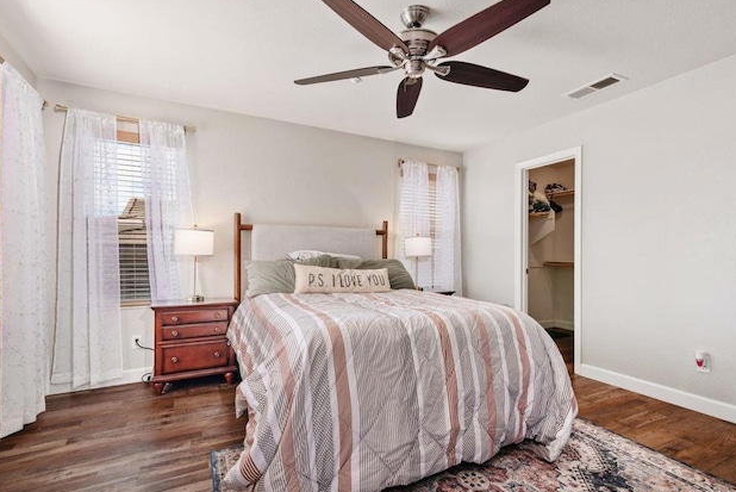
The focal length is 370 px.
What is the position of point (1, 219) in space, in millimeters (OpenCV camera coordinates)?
(-2219, -158, 2276)

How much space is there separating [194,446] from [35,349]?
1.33 m

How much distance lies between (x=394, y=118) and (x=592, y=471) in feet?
10.8

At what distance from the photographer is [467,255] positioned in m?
5.06

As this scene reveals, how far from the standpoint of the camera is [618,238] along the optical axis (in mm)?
3292

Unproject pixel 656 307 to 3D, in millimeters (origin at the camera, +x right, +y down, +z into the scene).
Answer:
(2352, 505, 3015)

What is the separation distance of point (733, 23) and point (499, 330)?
233 cm

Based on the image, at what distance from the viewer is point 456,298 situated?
9.06ft

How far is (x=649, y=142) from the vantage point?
3083 millimetres

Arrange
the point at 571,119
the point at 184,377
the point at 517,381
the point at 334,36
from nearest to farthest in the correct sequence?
the point at 517,381 → the point at 334,36 → the point at 184,377 → the point at 571,119

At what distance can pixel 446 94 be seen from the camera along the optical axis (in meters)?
3.27

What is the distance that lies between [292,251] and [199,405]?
1617 millimetres

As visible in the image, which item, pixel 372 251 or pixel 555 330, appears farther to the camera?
pixel 555 330

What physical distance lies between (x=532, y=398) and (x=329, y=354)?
1.23 meters

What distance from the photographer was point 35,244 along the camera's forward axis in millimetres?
2521

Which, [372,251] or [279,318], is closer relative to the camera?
[279,318]

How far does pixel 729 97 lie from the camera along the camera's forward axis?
2.63 metres

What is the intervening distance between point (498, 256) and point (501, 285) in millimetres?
353

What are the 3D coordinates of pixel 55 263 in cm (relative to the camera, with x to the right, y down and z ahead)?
(-253, 15, 304)

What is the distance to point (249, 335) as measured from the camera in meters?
2.49

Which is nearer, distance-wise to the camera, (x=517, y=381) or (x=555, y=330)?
(x=517, y=381)

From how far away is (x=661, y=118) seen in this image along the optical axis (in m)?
3.01

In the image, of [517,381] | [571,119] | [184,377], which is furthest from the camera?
[571,119]
